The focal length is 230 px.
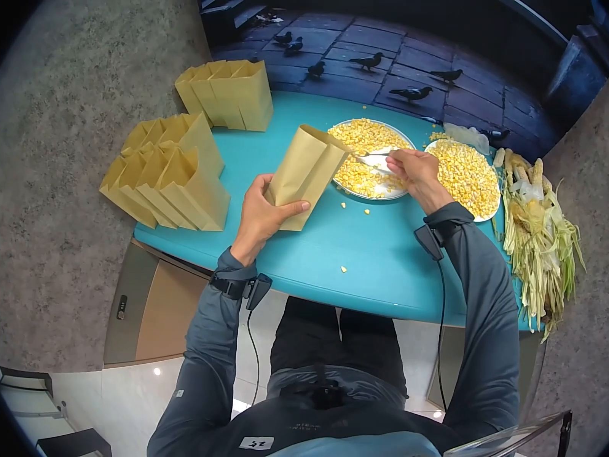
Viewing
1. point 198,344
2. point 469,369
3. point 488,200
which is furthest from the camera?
point 488,200

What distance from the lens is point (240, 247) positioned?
0.370 metres

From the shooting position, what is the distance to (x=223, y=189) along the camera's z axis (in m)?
0.493

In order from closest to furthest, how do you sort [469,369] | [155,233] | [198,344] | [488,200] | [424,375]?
[469,369], [198,344], [488,200], [155,233], [424,375]

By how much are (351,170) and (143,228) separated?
0.541 metres

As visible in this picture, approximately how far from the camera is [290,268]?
461mm

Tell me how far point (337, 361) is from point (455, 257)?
36.1 centimetres

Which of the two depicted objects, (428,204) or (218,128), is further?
(218,128)

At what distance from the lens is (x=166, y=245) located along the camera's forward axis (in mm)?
512

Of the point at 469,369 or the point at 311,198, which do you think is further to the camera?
the point at 311,198

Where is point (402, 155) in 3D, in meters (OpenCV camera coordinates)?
(0.198, -0.149, 0.429)

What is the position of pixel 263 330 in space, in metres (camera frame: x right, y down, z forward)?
(-0.207, 0.498, 1.064)

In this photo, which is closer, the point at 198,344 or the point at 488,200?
the point at 198,344

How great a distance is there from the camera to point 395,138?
0.549 meters

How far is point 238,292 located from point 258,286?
37 mm

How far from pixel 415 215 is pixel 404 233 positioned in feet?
0.196

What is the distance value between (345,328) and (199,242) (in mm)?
480

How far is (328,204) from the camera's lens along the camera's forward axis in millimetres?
502

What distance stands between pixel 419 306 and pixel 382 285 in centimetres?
9.1

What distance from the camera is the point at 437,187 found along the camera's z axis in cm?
35.9

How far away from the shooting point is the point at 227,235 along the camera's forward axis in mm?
488

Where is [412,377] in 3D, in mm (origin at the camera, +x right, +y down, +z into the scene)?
(562, 801, 963)

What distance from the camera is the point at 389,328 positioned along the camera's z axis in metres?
0.617
